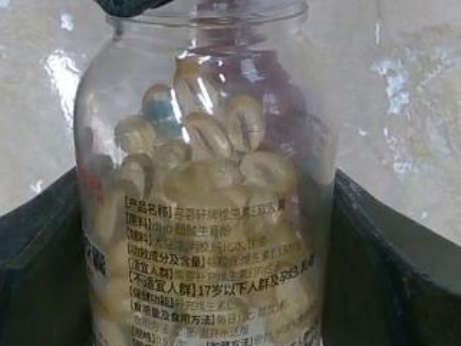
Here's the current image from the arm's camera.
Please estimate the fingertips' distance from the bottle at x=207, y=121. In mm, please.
I estimate 61 millimeters.
